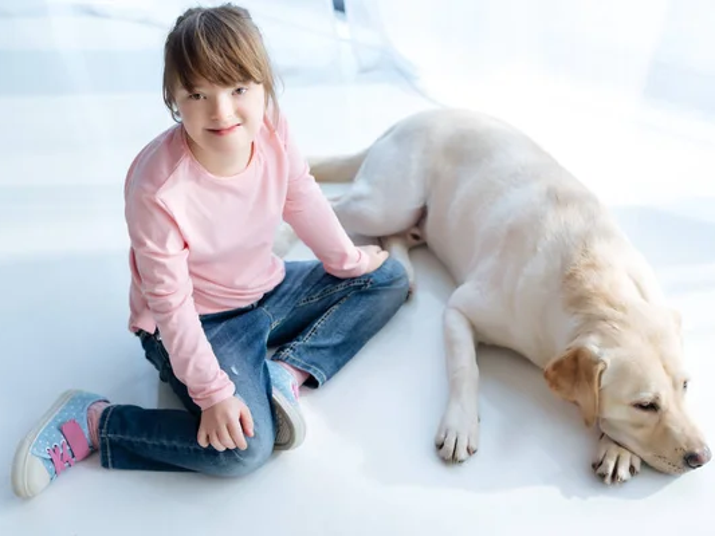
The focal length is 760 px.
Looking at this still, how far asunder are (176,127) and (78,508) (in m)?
0.76

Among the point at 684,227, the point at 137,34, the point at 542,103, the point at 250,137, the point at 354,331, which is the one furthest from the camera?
the point at 137,34

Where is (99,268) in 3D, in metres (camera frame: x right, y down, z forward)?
(-0.72, 0.00, 2.15)

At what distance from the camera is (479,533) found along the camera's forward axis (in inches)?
54.7

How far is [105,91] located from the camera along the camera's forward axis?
3357mm

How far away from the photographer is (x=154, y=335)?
5.25 feet

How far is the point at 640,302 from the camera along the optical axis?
1495 mm

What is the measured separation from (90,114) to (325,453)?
2133mm

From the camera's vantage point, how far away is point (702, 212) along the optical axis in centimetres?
222

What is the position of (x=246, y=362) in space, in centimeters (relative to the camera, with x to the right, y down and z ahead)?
(-23, 19, 157)

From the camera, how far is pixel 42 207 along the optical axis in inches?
97.0

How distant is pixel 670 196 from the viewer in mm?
2295

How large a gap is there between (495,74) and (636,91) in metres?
0.54

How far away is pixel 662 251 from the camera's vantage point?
6.81ft

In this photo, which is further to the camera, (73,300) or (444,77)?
(444,77)

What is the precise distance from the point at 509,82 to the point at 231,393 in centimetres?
174

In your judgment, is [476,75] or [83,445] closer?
[83,445]

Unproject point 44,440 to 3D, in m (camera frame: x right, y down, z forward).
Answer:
(-0.61, 0.34, 1.49)

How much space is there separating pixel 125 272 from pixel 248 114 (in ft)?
3.00

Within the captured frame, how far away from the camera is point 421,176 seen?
2019 millimetres

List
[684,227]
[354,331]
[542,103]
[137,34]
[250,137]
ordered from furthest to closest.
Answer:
[137,34] → [542,103] → [684,227] → [354,331] → [250,137]

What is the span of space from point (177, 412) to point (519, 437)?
2.29 feet

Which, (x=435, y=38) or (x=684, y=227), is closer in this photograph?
(x=684, y=227)
